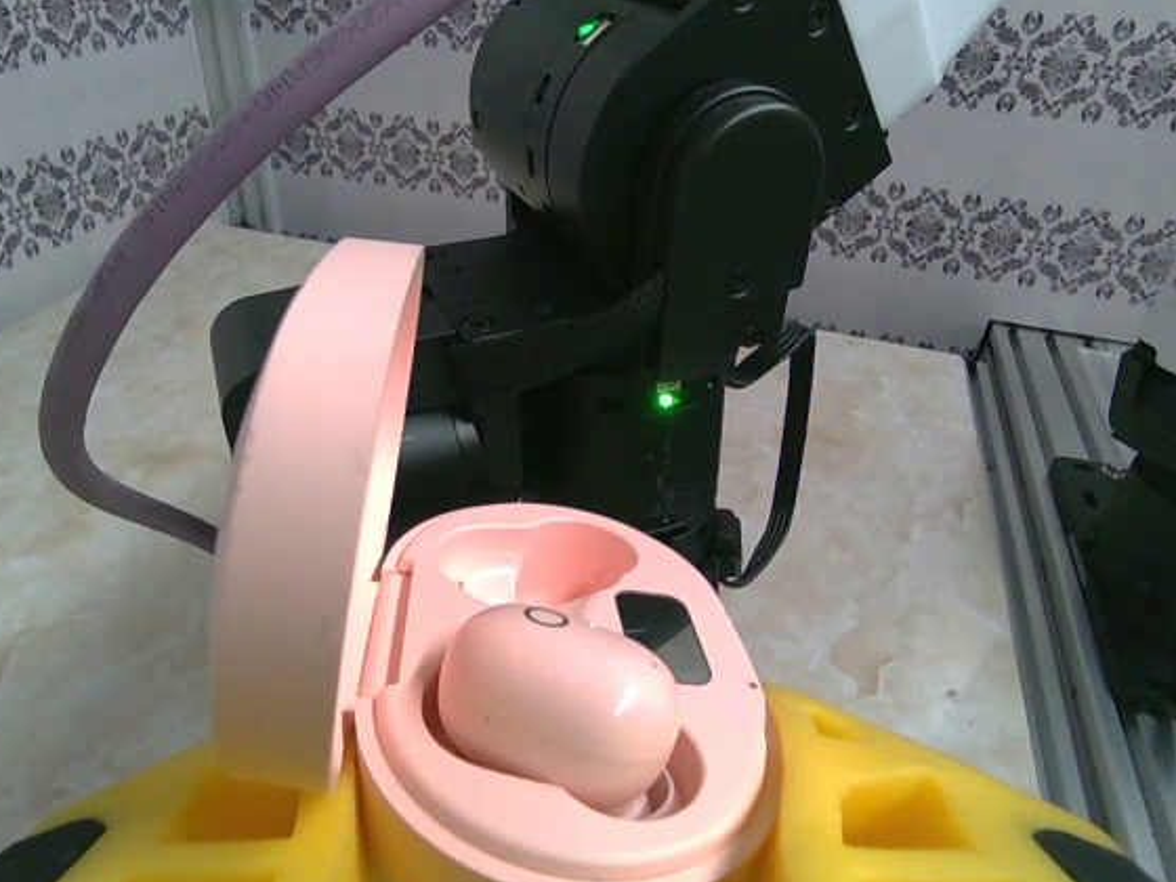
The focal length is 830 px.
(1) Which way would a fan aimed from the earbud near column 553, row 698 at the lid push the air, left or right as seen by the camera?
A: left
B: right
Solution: A
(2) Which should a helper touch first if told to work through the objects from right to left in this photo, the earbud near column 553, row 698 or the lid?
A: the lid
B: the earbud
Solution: B
